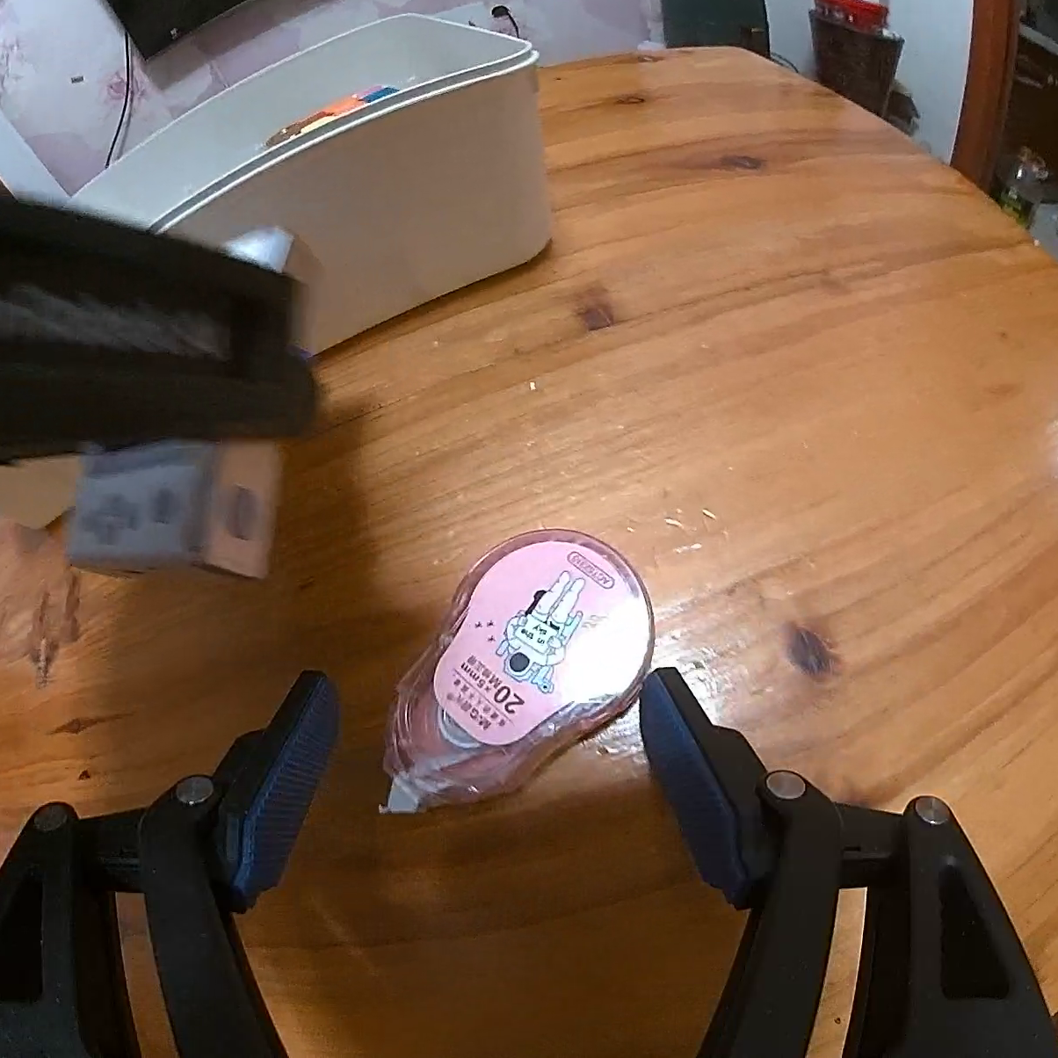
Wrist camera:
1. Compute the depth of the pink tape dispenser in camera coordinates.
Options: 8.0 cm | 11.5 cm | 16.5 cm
11.5 cm
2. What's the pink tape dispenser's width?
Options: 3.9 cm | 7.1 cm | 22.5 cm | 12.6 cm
3.9 cm
